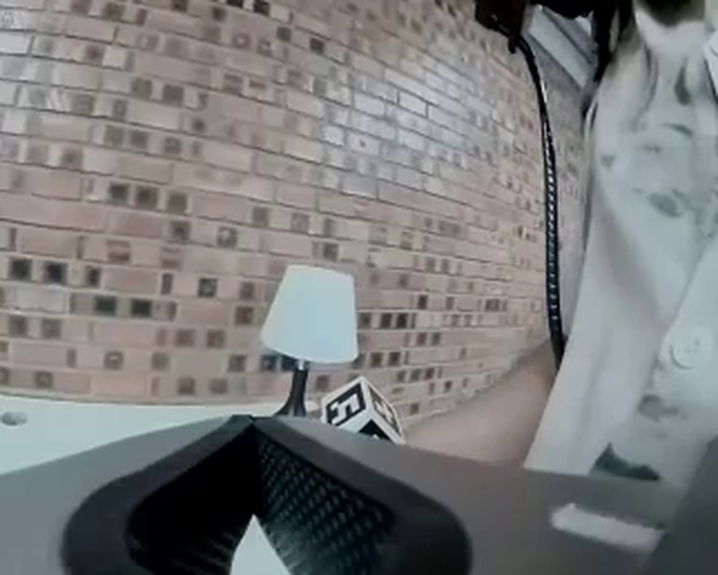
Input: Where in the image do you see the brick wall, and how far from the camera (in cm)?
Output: x=63, y=137, 45.2 cm
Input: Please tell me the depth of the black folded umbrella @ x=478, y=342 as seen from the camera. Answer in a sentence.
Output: I can't see the black folded umbrella here.
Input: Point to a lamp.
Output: x=311, y=313
